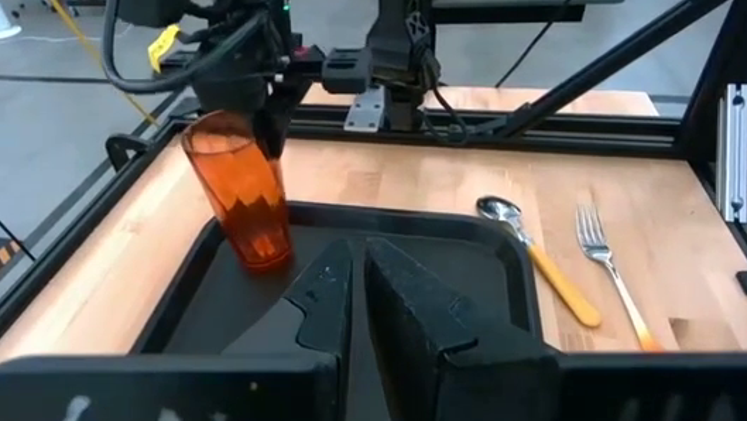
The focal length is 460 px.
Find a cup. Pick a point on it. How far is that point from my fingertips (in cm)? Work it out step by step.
Where the fingertips would meet: pixel (359, 260), depth: about 11.0 cm
Cup: pixel (246, 197), depth: about 42.8 cm
Forward = object depth - fingertip depth = 42.8 - 11.0 = 31.8 cm
Right of the fingertips: about -7.6 cm
Down from the fingertips: about -0.3 cm
Distance = sqrt(forward^2 + right^2 + down^2) = sqrt(31.8^2 + (-7.6)^2 + (-0.3)^2) = 32.7 cm
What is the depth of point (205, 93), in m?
0.33
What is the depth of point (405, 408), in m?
0.07
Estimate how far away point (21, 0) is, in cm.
459.5
